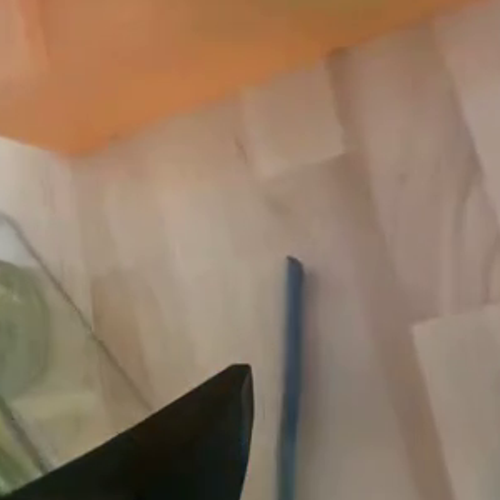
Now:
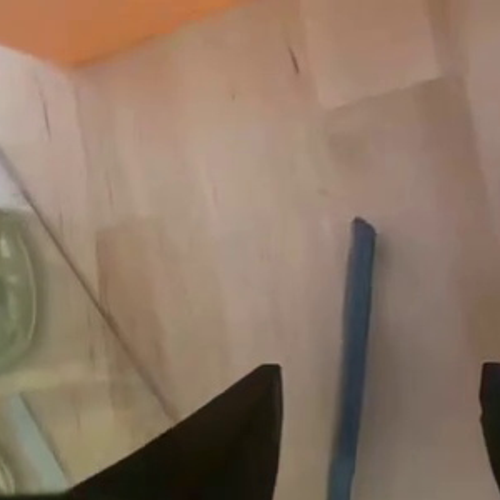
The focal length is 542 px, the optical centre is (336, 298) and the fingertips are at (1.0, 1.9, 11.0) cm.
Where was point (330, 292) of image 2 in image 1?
[272, 314]
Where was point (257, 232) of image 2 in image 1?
[215, 273]
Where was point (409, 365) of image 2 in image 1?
[334, 365]
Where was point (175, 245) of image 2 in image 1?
[153, 287]
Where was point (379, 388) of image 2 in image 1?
[313, 385]
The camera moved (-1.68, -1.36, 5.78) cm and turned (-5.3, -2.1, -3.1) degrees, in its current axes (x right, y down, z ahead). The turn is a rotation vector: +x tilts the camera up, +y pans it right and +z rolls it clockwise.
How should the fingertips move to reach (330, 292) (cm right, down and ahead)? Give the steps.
In image 1: (272, 314)
Lens distortion: small
Without the rotation = (272, 314) rotated by (5.3, 2.1, 3.1) degrees = (293, 261)
Parallax in x = 293 - 330 = -37 px
Pixels from centre = 293 - 336 = -43 px
Depth = (focal length * move right - pixels from centre * move ahead) / parallax = (542 * (-1.68) - (-43) * 5.78) / (-37) = (-910.56 - (-248.54)) / (-37) = -662.02 / (-37) = 17.9 cm
Right of the camera = (x - centre x) * depth / focal length = (330 - 336) * 17.9 / 542 = -0.2 cm
Down from the camera = (y - centre y) * depth / focal length = (292 - 298) * 17.9 / 542 = -0.2 cm
Offset = (right, down, depth) - fingertips = (-0.2, -0.2, 17.9) - (1.0, 1.9, 11.0) = (-1.2, -2.1, 6.9) cm
Would the fingertips close on that exact spot? no
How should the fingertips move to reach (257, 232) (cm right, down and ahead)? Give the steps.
In image 1: (215, 273)
Lens distortion: small
Without the rotation = (215, 273) rotated by (5.3, 2.1, 3.1) degrees = (238, 217)
Parallax in x = 238 - 257 = -19 px
Pixels from centre = 238 - 336 = -98 px
Depth = (focal length * move right - pixels from centre * move ahead) / parallax = (542 * (-1.68) - (-98) * 5.78) / (-19) = (-910.56 - (-566.44)) / (-19) = -344.12 / (-19) = 18.1 cm
Right of the camera = (x - centre x) * depth / focal length = (257 - 336) * 18.1 / 542 = -2.6 cm
Down from the camera = (y - centre y) * depth / focal length = (232 - 298) * 18.1 / 542 = -2.2 cm
Offset = (right, down, depth) - fingertips = (-2.6, -2.2, 18.1) - (1.0, 1.9, 11.0) = (-3.6, -4.1, 7.1) cm
Would the fingertips close on that exact spot? no
